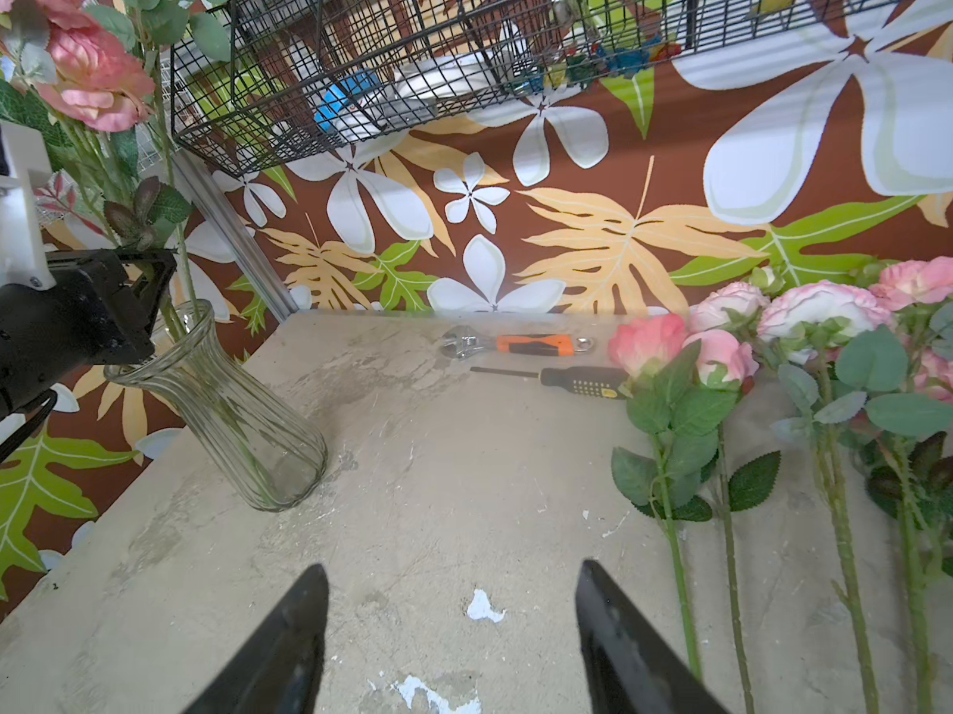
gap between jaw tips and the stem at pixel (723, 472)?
Approximately 31.0 cm.

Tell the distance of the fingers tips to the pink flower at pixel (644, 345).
Estimated at 33.6 cm.

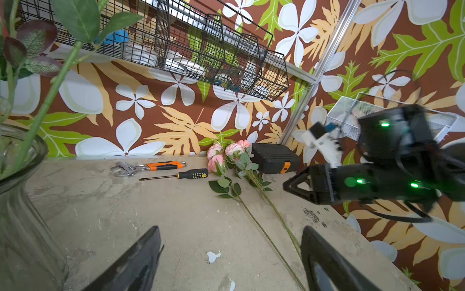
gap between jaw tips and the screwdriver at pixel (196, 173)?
Approximately 41.4 cm.

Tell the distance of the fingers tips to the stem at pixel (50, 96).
Estimated at 19.2 cm.

